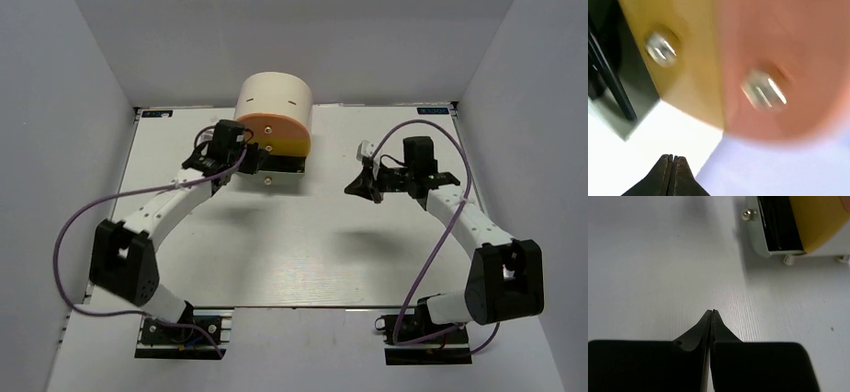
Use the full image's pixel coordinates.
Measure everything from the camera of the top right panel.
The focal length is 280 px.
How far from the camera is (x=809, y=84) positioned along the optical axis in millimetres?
156

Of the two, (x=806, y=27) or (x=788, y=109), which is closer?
(x=806, y=27)

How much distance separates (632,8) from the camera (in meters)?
0.188

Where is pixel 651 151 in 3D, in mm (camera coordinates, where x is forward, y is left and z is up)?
(512, 125, -100)

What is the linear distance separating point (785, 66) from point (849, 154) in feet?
2.457

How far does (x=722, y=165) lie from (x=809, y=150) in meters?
0.250

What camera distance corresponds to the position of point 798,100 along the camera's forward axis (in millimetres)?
170

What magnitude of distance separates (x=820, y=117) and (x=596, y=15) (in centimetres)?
21.0

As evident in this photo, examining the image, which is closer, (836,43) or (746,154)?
(836,43)

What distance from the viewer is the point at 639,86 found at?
0.290m

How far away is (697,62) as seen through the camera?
0.197 m

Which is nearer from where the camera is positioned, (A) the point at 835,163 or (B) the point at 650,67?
(B) the point at 650,67

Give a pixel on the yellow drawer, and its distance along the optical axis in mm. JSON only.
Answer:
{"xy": [667, 12], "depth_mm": 172}

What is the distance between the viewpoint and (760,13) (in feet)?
0.454

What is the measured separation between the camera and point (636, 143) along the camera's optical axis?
45.5cm

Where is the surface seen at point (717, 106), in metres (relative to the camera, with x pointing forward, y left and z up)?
(0.228, 0.002, -0.007)

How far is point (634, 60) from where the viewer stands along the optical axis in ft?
0.972

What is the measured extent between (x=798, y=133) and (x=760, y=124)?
30mm
